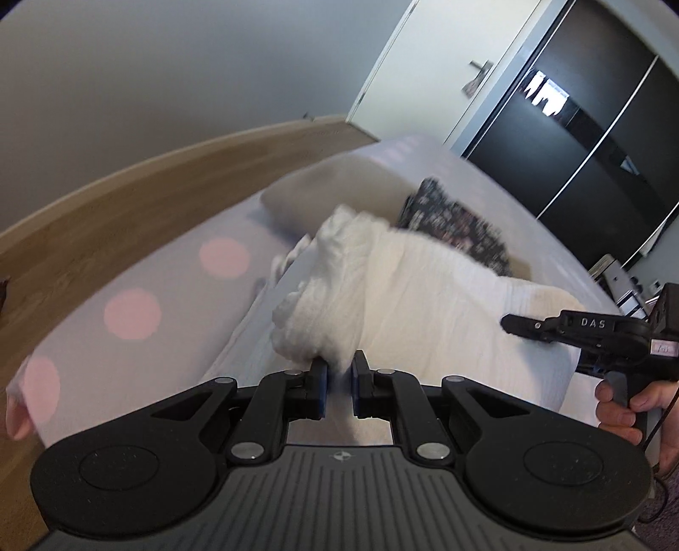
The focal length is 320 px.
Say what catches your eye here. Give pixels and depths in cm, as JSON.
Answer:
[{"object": "dark wardrobe", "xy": [594, 139], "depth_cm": 163.4}]

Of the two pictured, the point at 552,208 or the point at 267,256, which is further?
the point at 552,208

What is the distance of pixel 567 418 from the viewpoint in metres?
0.061

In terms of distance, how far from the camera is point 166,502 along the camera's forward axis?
4.1cm

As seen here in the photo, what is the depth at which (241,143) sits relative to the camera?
1568 millimetres

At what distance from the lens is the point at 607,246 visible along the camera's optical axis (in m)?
1.954

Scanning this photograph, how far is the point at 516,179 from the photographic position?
83.21 inches

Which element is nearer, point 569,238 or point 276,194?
point 276,194

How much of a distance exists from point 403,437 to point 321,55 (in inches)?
77.29

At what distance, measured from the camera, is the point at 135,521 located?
0.112 ft

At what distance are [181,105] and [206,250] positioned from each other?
40.99 inches

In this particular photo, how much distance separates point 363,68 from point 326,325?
7.847ft

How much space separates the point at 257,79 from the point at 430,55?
1376mm

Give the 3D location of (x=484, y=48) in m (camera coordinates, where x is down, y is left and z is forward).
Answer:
(-1.708, -1.019, 1.614)

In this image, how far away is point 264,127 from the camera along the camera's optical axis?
1.607 m

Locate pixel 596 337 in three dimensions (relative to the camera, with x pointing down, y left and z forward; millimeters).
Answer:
(40, -201, 189)

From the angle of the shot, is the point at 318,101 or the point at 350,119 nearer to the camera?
the point at 318,101

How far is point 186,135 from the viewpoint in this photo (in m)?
1.191
